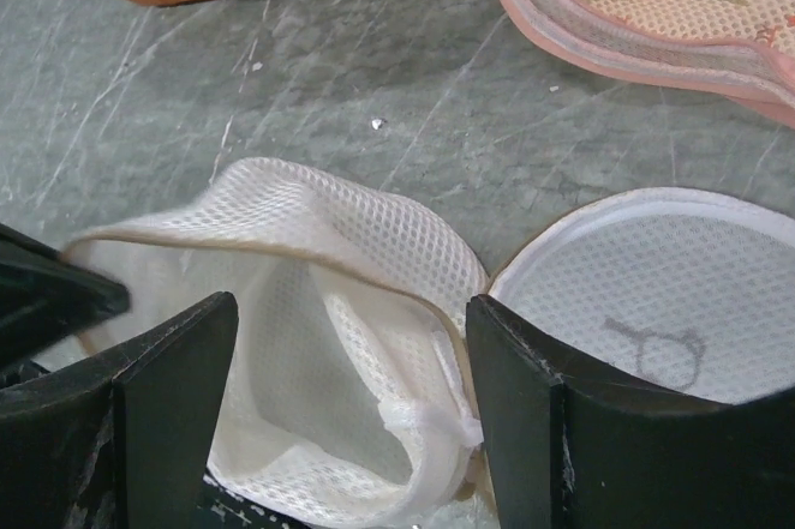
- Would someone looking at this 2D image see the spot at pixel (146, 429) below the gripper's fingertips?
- Yes.
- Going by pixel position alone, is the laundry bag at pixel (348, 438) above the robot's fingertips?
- No.
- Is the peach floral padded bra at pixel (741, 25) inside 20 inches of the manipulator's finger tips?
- yes
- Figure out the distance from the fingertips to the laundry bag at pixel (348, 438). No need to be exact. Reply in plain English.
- 6 inches in a straight line.
